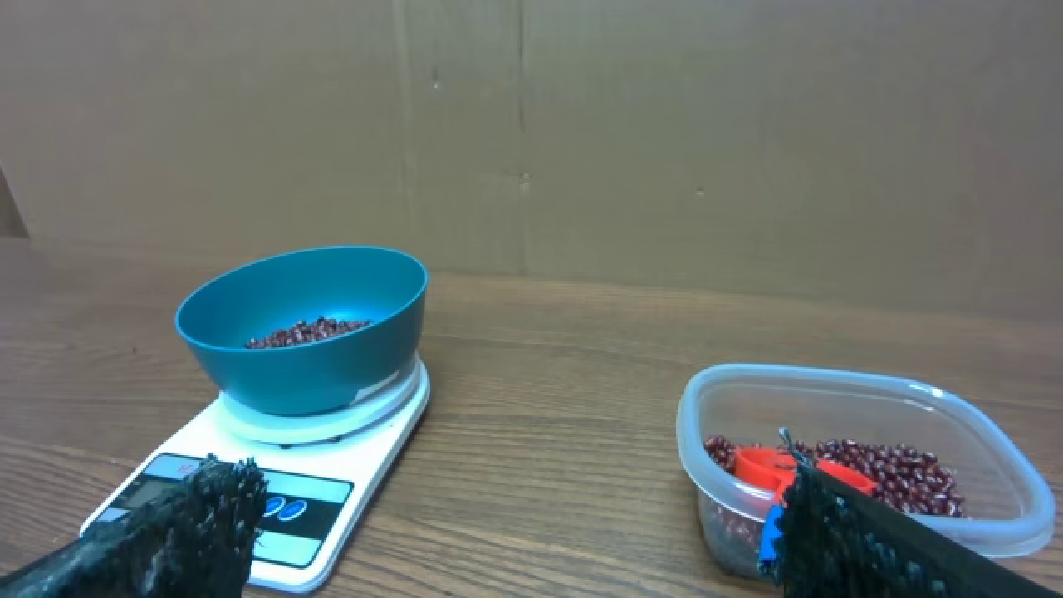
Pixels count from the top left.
Question: To slide the bowl @ (349, 281) to the nearest side edge of the photo, which way should it move, right or left? Format: JSON
Answer: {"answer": "left"}

Question: If the robot grabbed at the view's centre and missed the bowl @ (349, 281), which way should the next attempt move, right or left? Format: JSON
Answer: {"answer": "left"}

